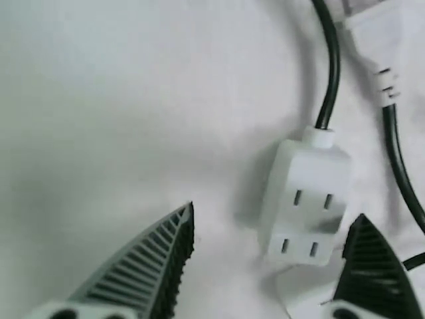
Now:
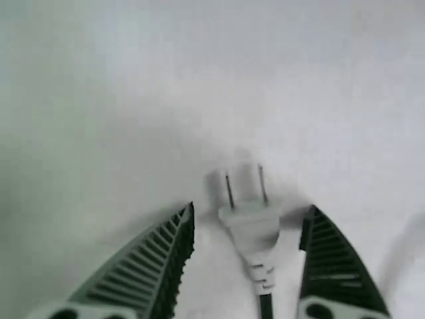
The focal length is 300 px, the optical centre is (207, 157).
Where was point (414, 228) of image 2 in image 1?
out of view
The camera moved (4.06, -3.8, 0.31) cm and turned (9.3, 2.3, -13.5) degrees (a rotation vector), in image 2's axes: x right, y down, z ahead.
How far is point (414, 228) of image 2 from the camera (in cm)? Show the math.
Match in image 1: out of view, so can't triangulate
Depth by eye: about 13.8 cm
